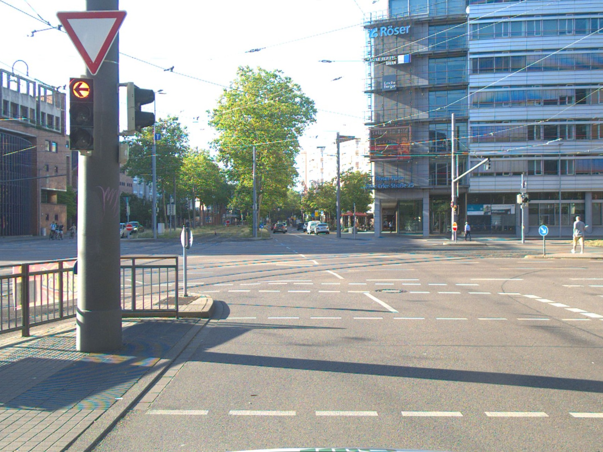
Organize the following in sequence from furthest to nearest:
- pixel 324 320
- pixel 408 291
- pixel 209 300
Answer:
pixel 408 291, pixel 209 300, pixel 324 320

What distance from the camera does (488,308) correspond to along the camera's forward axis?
1132 cm

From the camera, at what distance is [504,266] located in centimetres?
2135

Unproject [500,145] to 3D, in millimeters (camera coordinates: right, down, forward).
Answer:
(19623, -7566, 59539)

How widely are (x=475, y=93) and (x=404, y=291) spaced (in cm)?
5032

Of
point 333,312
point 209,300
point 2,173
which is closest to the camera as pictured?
point 333,312

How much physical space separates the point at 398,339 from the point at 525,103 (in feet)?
185

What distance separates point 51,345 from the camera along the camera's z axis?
7734 millimetres

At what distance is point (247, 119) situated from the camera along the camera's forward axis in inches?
2646

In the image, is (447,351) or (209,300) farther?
(209,300)

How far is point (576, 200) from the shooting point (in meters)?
59.6

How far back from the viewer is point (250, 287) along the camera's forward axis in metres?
14.9

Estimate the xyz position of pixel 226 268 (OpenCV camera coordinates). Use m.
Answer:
(-2.60, 1.40, 21.31)

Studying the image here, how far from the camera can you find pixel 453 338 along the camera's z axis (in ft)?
27.0

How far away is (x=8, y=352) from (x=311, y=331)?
3.91 meters

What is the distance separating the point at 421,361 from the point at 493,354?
99 centimetres

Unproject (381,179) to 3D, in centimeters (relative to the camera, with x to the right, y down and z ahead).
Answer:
(831, -461, 6301)

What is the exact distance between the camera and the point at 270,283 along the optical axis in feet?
52.6

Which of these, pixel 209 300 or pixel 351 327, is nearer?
pixel 351 327

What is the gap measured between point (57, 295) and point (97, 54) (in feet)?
11.9

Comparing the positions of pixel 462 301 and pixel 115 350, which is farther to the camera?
pixel 462 301

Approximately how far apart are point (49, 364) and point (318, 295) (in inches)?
280

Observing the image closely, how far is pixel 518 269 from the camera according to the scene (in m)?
19.7
